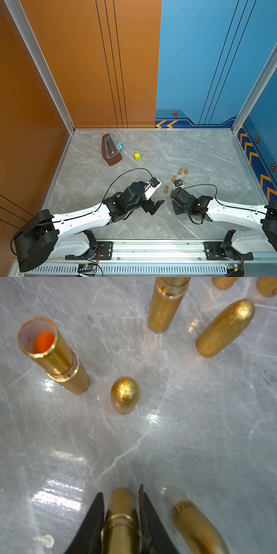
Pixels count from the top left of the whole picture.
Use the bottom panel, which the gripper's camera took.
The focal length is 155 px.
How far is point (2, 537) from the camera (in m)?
0.110
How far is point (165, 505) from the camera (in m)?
0.111
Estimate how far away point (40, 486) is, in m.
0.113
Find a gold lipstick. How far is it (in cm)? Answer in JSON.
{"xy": [122, 507], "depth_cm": 8.5}
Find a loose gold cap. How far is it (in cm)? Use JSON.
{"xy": [197, 526], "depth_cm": 8.8}
